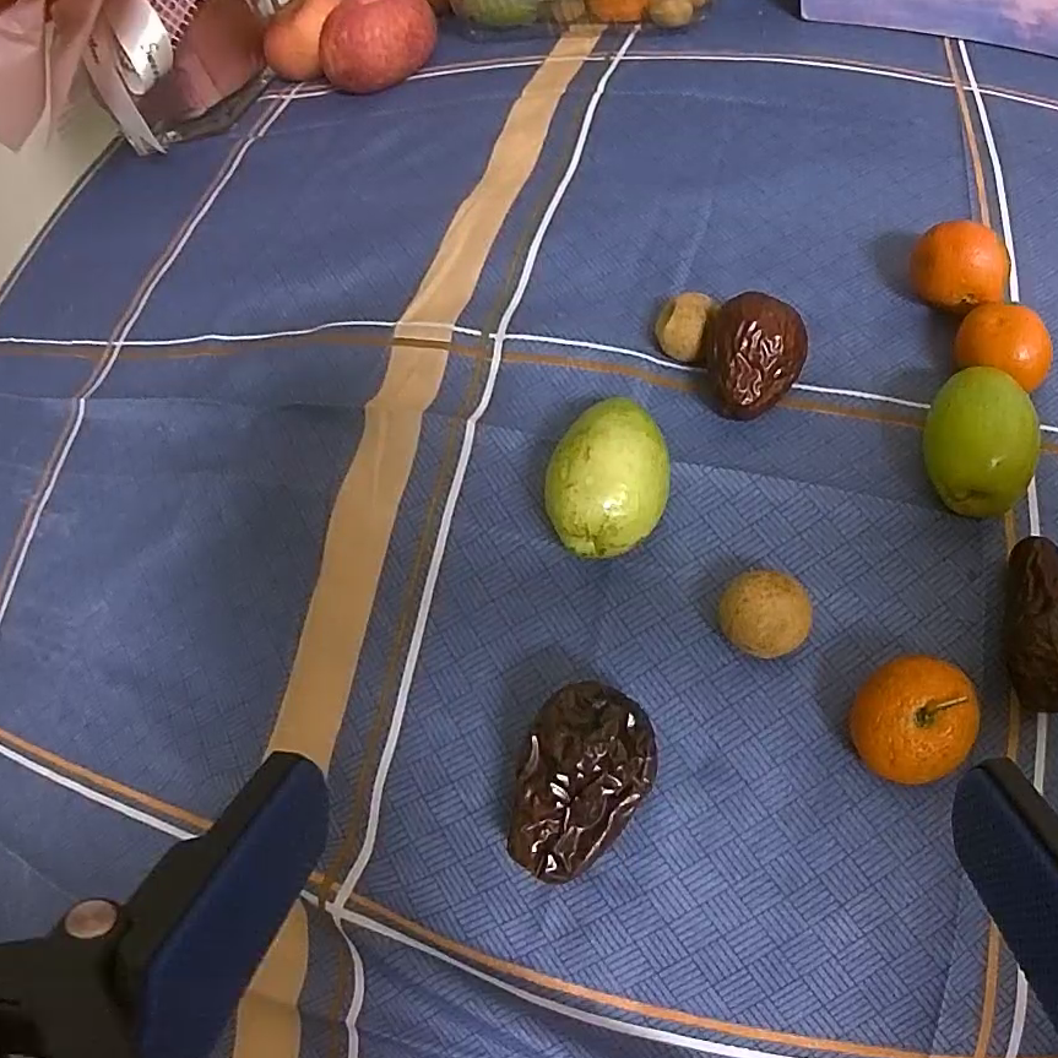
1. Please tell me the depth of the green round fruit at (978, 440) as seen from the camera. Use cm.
I'd say 20.9 cm.
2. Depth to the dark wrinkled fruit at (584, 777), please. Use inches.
Around 7.5 in.
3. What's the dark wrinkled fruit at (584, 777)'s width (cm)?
I'd say 3.3 cm.
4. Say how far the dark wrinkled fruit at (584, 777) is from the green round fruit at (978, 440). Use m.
0.150 m
